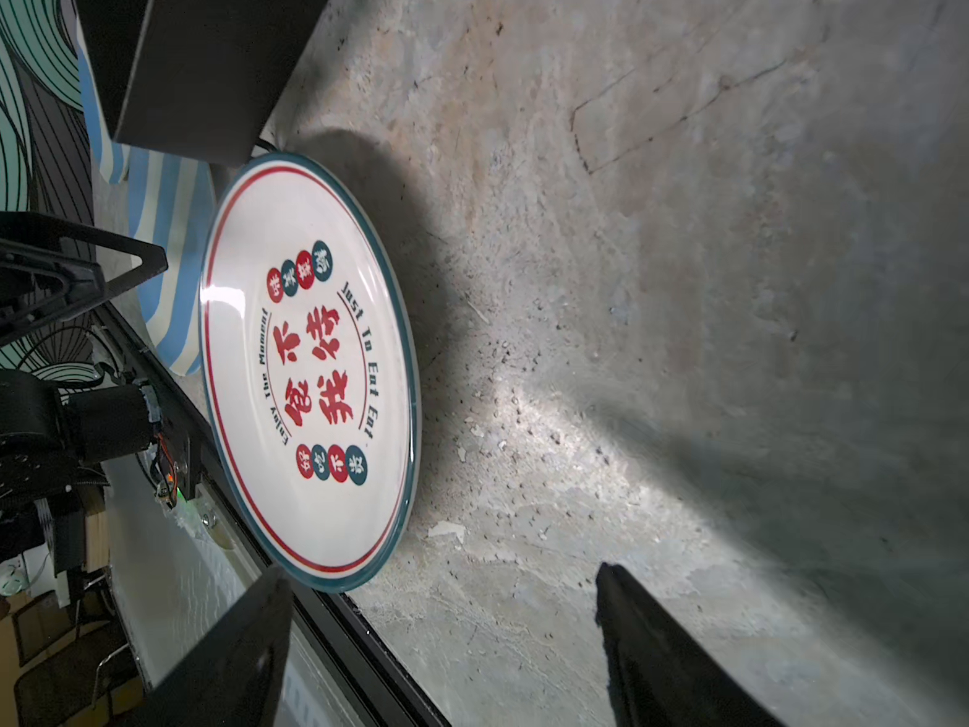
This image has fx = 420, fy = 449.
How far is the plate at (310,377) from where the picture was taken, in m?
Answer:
0.222
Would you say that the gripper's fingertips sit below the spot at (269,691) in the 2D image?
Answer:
no
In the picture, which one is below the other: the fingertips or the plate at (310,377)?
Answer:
the fingertips
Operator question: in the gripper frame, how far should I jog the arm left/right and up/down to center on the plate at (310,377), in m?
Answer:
0.068 left, 0.023 down
